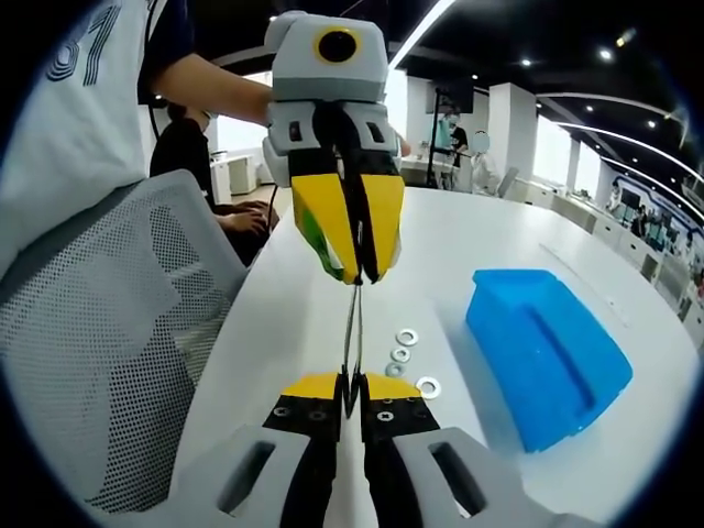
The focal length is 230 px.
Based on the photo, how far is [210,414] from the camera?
118 mm

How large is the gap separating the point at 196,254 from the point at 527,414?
35.0 cm

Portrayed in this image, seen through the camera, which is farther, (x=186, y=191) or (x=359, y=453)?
(x=186, y=191)

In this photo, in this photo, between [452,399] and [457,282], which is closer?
[452,399]

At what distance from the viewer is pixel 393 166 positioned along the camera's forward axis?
111 millimetres

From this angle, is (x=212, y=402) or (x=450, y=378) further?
(x=450, y=378)

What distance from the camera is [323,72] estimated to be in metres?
0.106

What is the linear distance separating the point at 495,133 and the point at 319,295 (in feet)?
14.844

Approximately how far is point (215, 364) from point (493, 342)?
234 mm

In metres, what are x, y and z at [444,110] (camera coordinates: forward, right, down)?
(1.530, 0.773, -1.354)

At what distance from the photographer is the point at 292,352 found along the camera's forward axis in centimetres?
17.9

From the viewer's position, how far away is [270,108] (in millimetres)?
118

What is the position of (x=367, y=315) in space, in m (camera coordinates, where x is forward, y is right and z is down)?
(0.224, 0.013, 0.045)

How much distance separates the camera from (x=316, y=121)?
0.399 feet

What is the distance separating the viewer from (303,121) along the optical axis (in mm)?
115

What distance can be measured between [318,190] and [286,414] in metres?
0.088

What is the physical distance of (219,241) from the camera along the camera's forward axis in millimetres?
250

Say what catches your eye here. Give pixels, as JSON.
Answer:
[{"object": "tweezers", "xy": [353, 330]}]
